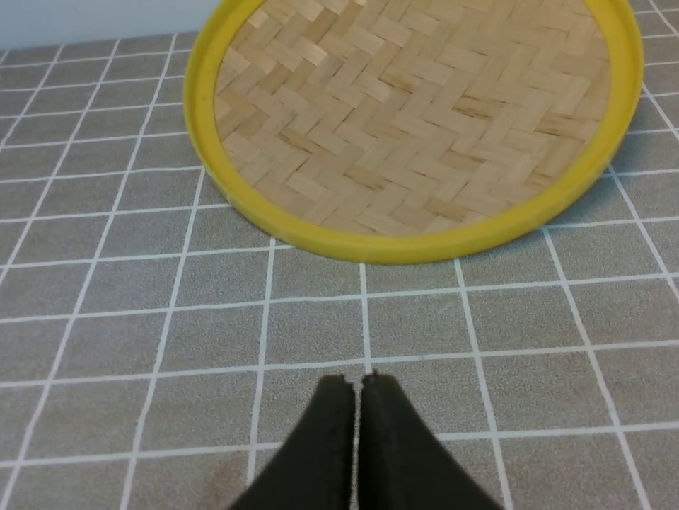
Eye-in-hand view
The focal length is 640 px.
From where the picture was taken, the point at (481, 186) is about 33.4 cm away.
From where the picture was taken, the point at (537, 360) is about 26.9 cm away.
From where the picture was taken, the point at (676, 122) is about 37.8 cm away.
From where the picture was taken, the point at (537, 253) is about 31.2 cm away.
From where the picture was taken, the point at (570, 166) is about 32.9 cm away.
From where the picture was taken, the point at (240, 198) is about 34.2 cm away.
